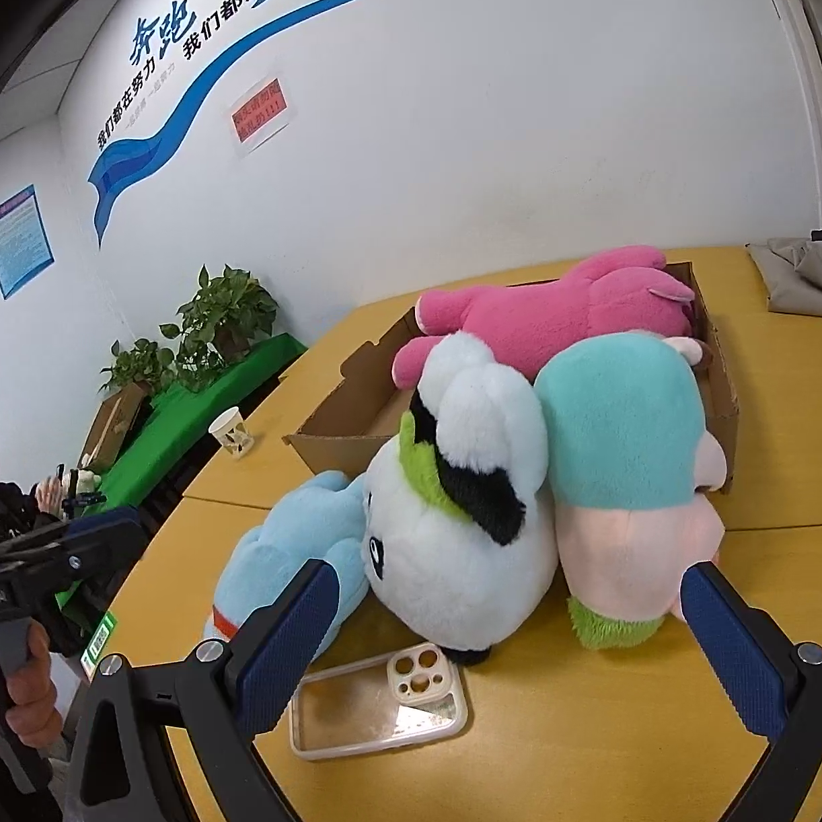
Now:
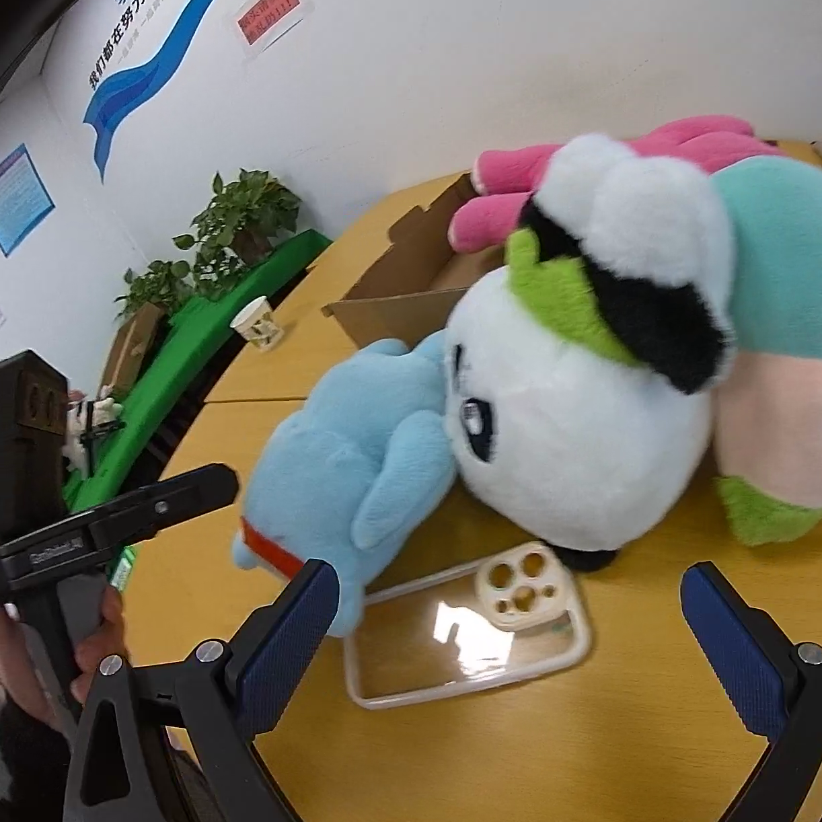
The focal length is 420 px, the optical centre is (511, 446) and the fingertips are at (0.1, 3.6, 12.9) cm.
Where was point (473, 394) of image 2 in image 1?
[374, 534]
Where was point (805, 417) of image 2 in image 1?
[610, 556]
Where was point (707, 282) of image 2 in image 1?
[513, 467]
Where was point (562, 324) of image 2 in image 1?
[423, 493]
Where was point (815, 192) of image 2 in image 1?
[619, 377]
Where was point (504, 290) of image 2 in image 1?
[395, 460]
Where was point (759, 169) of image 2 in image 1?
[574, 362]
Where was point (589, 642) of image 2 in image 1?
[467, 718]
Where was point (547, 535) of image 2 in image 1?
[428, 637]
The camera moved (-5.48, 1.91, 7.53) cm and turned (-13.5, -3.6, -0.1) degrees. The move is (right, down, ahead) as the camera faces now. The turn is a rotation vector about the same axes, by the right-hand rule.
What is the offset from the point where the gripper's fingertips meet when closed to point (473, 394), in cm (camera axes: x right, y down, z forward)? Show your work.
Match in image 1: (374, 534)
Lens distortion: too large to triangulate
Estimated depth ≈ 19.8 cm
Right of the camera = (x − centre x) × depth ÷ focal length = (473 − 511) × 19.8 ÷ 420 = -1.8 cm
Down from the camera = (y − centre y) × depth ÷ focal length = (394 − 446) × 19.8 ÷ 420 = -2.5 cm
Offset = (right, down, depth) − fingertips = (-1.8, -2.5, 19.8) − (0.1, 3.6, 12.9) = (-1.9, -6.1, 6.9) cm
Between the fingers? no
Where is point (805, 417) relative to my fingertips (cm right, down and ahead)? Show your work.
Match in image 1: (610, 556)
Lens distortion: too large to triangulate
Estimated depth ≈ 14.3 cm
Right of the camera ≈ 12.2 cm
Down from the camera ≈ -1.2 cm
Offset = (right, down, depth) − fingertips = (12.2, -1.2, 14.3) − (0.1, 3.6, 12.9) = (12.1, -4.8, 1.4) cm
Between the fingers? no
